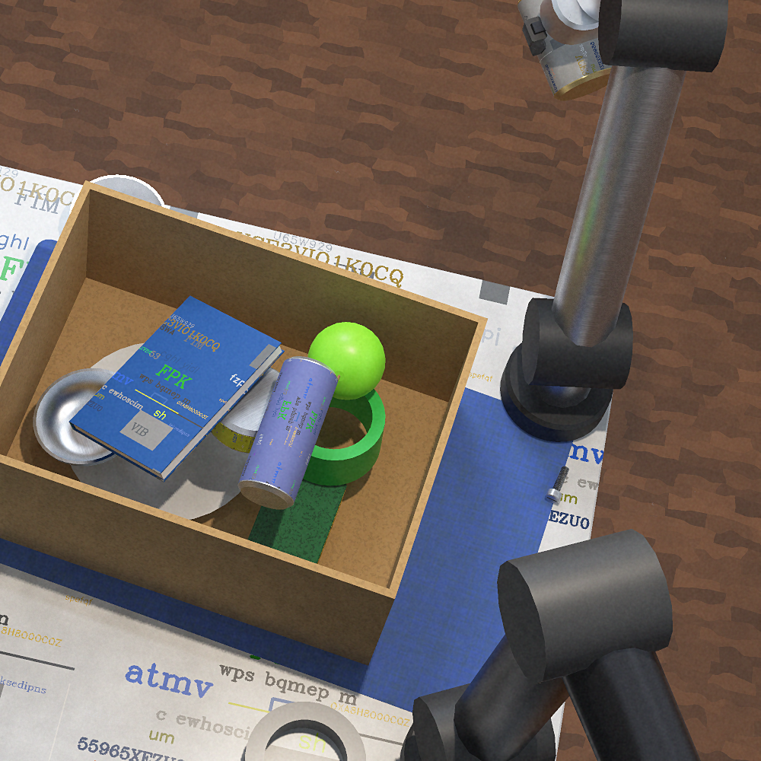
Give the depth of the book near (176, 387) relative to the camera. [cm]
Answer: Roughly 202 cm from the viewpoint.
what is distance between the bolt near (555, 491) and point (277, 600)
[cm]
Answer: It's about 32 cm.
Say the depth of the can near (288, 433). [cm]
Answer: I'd say 196 cm.
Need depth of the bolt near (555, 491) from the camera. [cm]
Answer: It's 215 cm away.
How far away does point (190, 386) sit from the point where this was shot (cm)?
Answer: Approximately 202 cm.
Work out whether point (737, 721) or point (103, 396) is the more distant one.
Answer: Point (737, 721) is further away.
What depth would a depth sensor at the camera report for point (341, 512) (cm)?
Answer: Somewhere near 212 cm.
